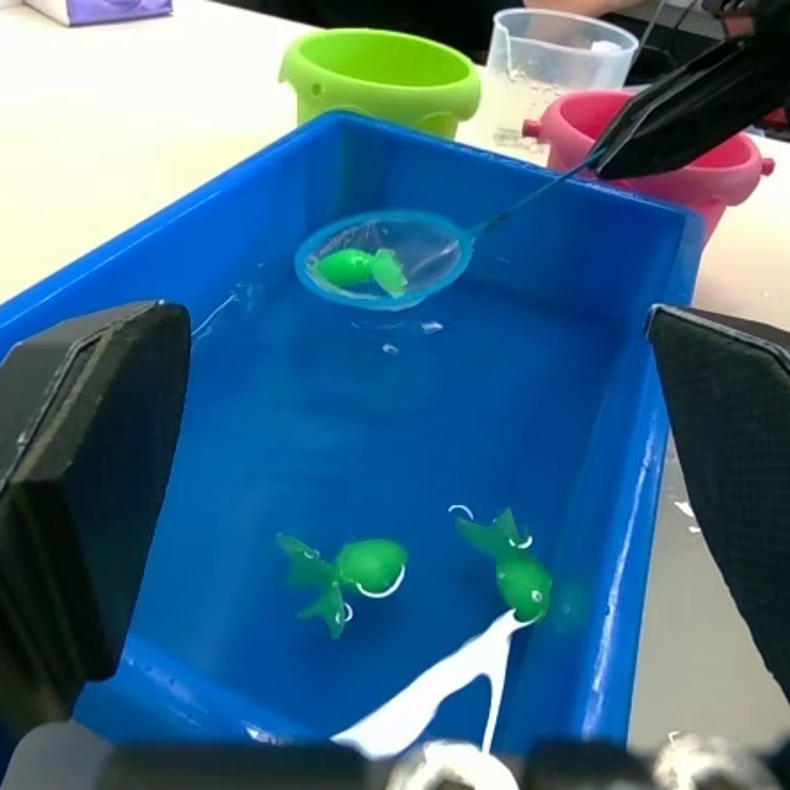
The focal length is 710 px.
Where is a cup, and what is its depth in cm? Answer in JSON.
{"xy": [324, 73], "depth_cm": 38.4}
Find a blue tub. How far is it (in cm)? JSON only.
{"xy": [340, 424], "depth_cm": 28.6}
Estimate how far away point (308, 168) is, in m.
0.354
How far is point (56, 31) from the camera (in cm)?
72.0
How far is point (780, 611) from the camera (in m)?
0.070
